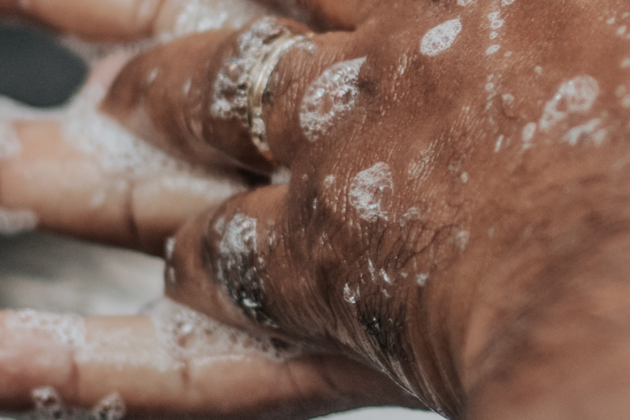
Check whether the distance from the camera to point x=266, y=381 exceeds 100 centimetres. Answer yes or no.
No
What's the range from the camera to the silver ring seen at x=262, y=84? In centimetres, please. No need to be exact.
About 45 centimetres
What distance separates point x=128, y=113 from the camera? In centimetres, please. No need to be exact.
About 51 centimetres
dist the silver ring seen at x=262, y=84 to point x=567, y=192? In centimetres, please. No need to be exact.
About 10 centimetres
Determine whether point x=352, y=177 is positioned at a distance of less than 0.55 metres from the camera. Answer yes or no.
Yes
